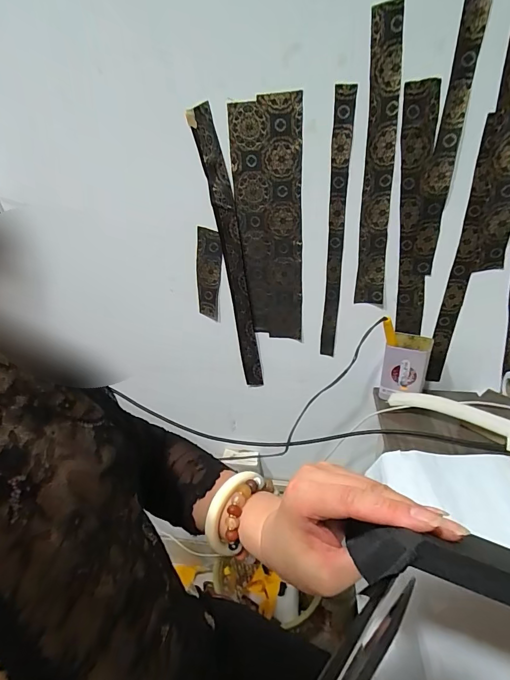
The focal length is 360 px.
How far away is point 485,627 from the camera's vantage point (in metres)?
0.349

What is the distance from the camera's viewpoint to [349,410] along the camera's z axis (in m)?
0.773

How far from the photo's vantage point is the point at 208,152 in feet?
1.955

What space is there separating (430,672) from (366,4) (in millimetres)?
739

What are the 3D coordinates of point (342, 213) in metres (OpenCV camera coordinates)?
(0.145, -0.209, 0.598)

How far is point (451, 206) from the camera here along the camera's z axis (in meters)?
0.562

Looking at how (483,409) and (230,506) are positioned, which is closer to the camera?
(230,506)

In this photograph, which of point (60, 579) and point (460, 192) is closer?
point (60, 579)

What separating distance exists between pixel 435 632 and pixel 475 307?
48.4 cm

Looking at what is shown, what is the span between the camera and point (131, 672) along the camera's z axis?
0.715 ft

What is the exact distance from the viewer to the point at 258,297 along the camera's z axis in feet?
2.269

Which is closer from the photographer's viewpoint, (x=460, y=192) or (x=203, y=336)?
(x=460, y=192)

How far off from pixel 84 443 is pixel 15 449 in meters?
0.044

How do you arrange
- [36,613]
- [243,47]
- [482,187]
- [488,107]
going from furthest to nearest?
[243,47] > [482,187] > [488,107] > [36,613]

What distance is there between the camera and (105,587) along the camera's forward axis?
223 mm

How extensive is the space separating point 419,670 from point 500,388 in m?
0.484

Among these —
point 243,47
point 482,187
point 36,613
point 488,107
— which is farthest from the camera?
point 243,47

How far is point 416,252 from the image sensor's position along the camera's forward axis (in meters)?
0.605

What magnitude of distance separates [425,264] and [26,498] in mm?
617

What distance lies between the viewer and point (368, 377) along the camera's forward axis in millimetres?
729

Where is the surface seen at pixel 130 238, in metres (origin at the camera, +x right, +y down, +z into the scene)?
(-0.261, -0.214, 0.762)

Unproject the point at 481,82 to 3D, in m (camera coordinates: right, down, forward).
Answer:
(0.301, -0.343, 0.481)

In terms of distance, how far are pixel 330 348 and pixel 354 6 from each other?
504 mm
